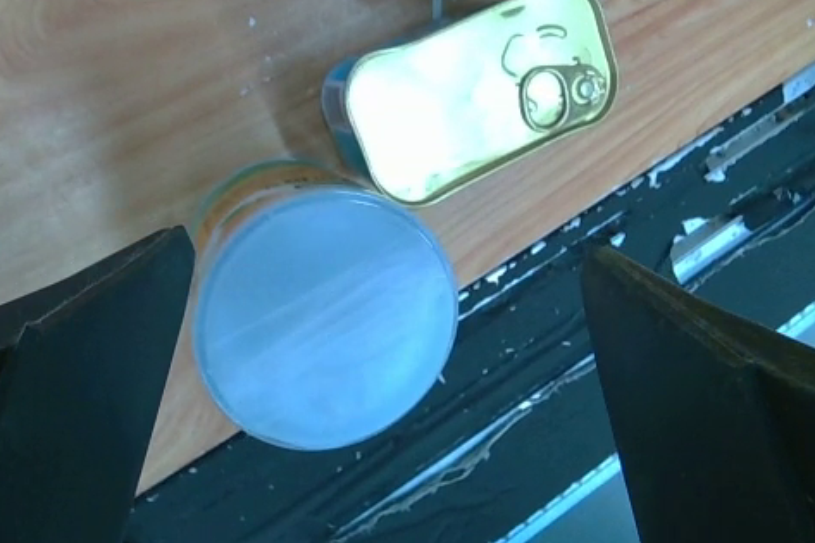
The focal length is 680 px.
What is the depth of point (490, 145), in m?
0.235
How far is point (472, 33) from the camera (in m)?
0.226
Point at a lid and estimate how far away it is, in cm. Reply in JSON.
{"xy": [326, 318], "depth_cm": 18.2}
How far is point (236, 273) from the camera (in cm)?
17.3
